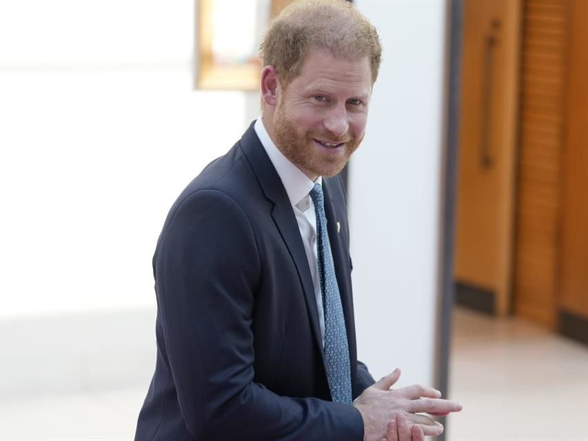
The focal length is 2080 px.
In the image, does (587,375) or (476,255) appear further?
(476,255)

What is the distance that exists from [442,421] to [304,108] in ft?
12.5

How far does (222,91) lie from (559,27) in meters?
5.66

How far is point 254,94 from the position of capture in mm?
5977

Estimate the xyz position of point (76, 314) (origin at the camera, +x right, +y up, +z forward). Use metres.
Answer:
(-0.60, -0.26, 5.73)

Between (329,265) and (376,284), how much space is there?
114 inches

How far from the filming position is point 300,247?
3477 millimetres

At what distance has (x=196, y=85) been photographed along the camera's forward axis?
19.1 feet

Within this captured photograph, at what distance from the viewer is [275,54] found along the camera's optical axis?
3.38 meters

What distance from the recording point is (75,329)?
575 cm

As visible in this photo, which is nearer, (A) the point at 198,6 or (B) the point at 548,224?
(A) the point at 198,6

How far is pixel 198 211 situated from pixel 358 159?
10.3 feet

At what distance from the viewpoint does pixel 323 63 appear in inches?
130

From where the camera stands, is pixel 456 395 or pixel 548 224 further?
pixel 548 224

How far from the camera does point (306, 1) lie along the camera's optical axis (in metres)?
3.47

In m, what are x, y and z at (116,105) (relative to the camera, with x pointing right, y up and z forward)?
(-0.48, 0.31, 5.61)

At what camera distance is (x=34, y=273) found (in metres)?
5.53

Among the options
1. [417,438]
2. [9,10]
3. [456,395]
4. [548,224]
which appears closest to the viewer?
[417,438]

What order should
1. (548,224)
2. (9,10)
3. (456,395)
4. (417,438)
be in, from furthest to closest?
1. (548,224)
2. (456,395)
3. (9,10)
4. (417,438)

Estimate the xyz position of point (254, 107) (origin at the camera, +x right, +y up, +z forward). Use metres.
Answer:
(-0.11, 0.32, 5.97)

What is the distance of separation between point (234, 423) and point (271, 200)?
0.39 m

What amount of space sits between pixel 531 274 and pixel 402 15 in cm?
582

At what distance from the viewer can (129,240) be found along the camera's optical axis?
5772 mm
